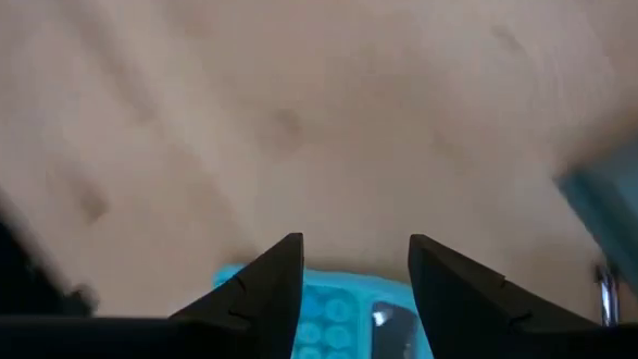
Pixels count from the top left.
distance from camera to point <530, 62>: 0.185 m
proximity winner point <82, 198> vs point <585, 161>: point <585, 161>
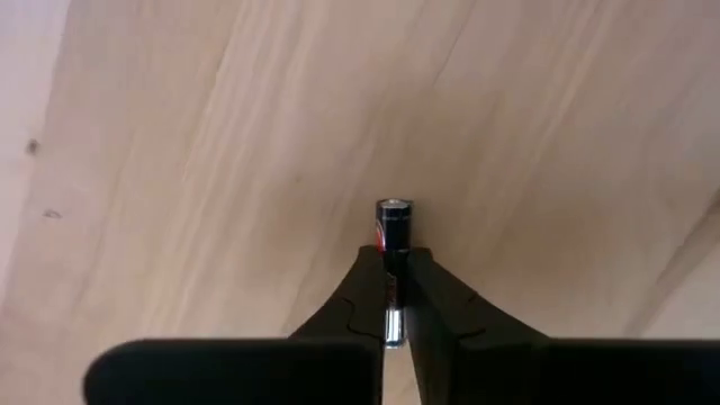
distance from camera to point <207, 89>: 0.098 m
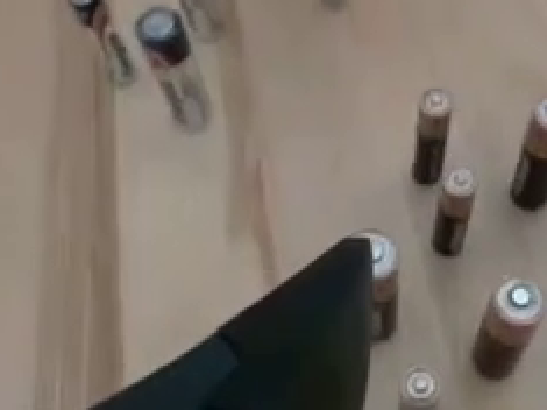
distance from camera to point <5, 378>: 0.241 m
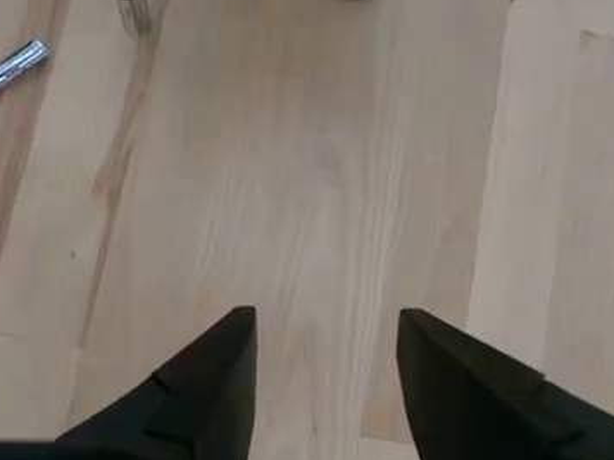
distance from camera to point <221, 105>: 0.286 m
